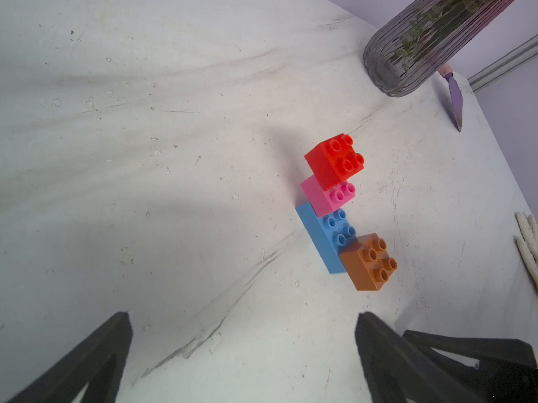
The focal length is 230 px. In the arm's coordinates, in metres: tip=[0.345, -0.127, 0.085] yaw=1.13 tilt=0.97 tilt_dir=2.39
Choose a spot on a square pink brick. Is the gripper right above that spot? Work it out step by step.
Square pink brick: pixel (325, 198)
Going straight down, the gripper lands at: (204, 320)
Gap right in the image ≈ 0.081 m
Gap up in the image ≈ 0.081 m
Image right, in the arm's axes = (cos(yaw), sin(yaw)) = (cos(1.13), sin(1.13)) = (0.427, 0.904)
Image up, in the arm's axes = (-sin(yaw), cos(yaw)) = (-0.904, 0.427)
Move = gap right * image right + gap up * image up = 0.081 * (0.427, 0.904) + 0.081 * (-0.904, 0.427) = (-0.039, 0.108) m
Target = tip + move = (0.345, -0.127) + (-0.039, 0.108) = (0.306, -0.019) m
Distance to move = sqrt((-0.039)^2 + 0.108^2) = 0.115 m
Lined up (within 0.02 m)? 0.115 >= 0.02, so no
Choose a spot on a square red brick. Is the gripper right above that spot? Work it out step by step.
Square red brick: pixel (332, 160)
Going straight down, the gripper lands at: (204, 320)
Gap right in the image ≈ 0.073 m
Gap up in the image ≈ 0.100 m
Image right, in the arm's axes = (cos(yaw), sin(yaw)) = (cos(1.13), sin(1.13)) = (0.427, 0.904)
Image up, in the arm's axes = (-sin(yaw), cos(yaw)) = (-0.904, 0.427)
Move = gap right * image right + gap up * image up = 0.073 * (0.427, 0.904) + 0.100 * (-0.904, 0.427) = (-0.059, 0.109) m
Target = tip + move = (0.345, -0.127) + (-0.059, 0.109) = (0.286, -0.018) m
Distance to move = sqrt((-0.059)^2 + 0.109^2) = 0.124 m
Lined up (within 0.02 m)? 0.124 >= 0.02, so no
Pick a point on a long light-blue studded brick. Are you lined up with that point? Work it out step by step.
Long light-blue studded brick: pixel (321, 235)
Going straight down, the gripper lands at: (204, 320)
Gap right in the image ≈ 0.094 m
Gap up in the image ≈ 0.060 m
Image right, in the arm's axes = (cos(yaw), sin(yaw)) = (cos(1.13), sin(1.13)) = (0.427, 0.904)
Image up, in the arm's axes = (-sin(yaw), cos(yaw)) = (-0.904, 0.427)
Move = gap right * image right + gap up * image up = 0.094 * (0.427, 0.904) + 0.060 * (-0.904, 0.427) = (-0.014, 0.111) m
Target = tip + move = (0.345, -0.127) + (-0.014, 0.111) = (0.331, -0.016) m
Distance to move = sqrt((-0.014)^2 + 0.111^2) = 0.112 m
Lined up (within 0.02 m)? 0.112 >= 0.02, so no
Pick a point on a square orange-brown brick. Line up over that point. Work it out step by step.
Square orange-brown brick: pixel (368, 263)
Going straight down, the gripper lands at: (204, 320)
Gap right in the image ≈ 0.116 m
Gap up in the image ≈ 0.036 m
Image right, in the arm's axes = (cos(yaw), sin(yaw)) = (cos(1.13), sin(1.13)) = (0.427, 0.904)
Image up, in the arm's axes = (-sin(yaw), cos(yaw)) = (-0.904, 0.427)
Move = gap right * image right + gap up * image up = 0.116 * (0.427, 0.904) + 0.036 * (-0.904, 0.427) = (0.017, 0.120) m
Target = tip + move = (0.345, -0.127) + (0.017, 0.120) = (0.362, -0.007) m
Distance to move = sqrt(0.017^2 + 0.120^2) = 0.121 m
Lined up before moving (within 0.02 m)? 0.121 >= 0.02, so no
